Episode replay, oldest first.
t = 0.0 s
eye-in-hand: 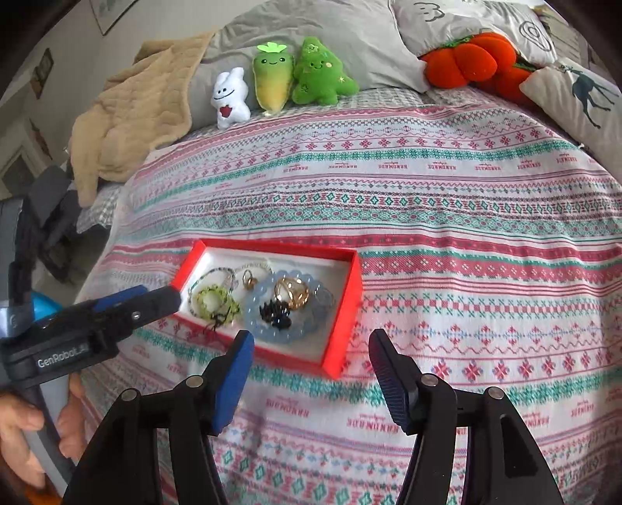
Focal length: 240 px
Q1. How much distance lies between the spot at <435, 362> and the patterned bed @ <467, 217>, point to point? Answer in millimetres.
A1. 169

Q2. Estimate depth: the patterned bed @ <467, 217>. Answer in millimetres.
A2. 228

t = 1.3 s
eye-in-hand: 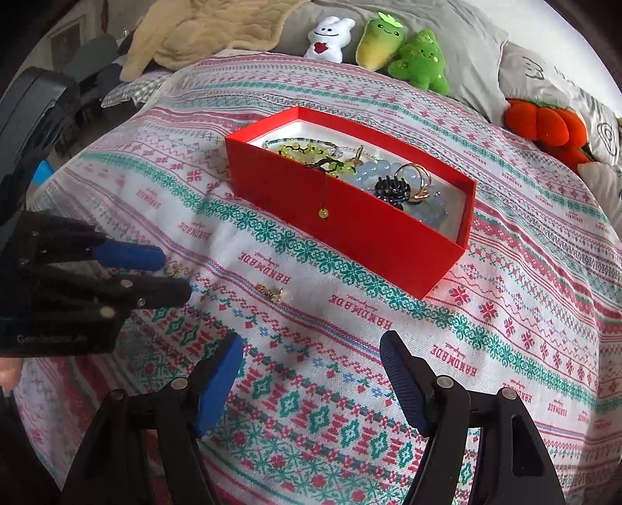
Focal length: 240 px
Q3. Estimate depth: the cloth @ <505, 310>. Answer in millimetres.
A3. 145

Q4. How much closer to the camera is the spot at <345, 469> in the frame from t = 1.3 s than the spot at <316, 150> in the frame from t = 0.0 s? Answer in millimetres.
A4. 251

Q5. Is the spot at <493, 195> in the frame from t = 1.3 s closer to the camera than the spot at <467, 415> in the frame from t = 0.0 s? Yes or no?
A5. No

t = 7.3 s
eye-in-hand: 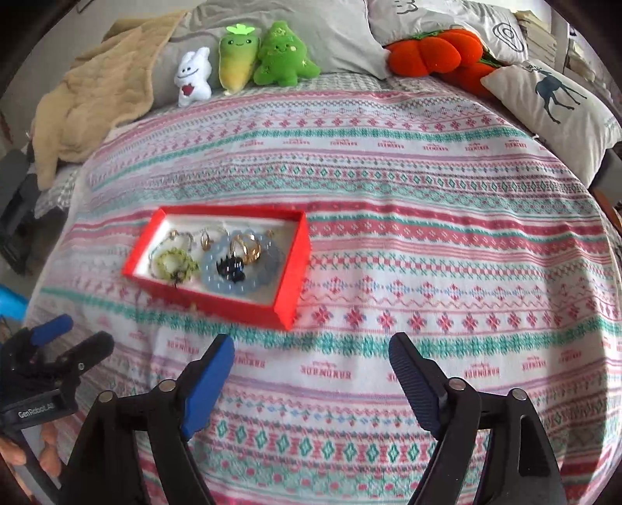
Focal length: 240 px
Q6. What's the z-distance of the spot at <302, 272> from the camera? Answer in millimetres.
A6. 222

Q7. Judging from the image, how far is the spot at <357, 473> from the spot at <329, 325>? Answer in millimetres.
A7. 130

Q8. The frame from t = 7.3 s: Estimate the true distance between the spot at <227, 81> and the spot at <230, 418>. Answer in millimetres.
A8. 698

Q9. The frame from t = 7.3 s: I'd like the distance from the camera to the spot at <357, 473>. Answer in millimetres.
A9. 137

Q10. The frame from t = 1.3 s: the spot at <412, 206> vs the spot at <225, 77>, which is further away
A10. spot at <225, 77>

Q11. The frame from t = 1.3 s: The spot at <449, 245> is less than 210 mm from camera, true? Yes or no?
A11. Yes

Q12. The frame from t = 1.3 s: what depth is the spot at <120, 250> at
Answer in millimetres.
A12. 119

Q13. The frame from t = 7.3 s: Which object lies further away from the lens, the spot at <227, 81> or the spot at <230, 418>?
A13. spot at <227, 81>

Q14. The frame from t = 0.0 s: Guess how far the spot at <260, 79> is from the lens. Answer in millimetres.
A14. 455

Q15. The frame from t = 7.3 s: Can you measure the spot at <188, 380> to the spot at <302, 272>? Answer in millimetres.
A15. 159

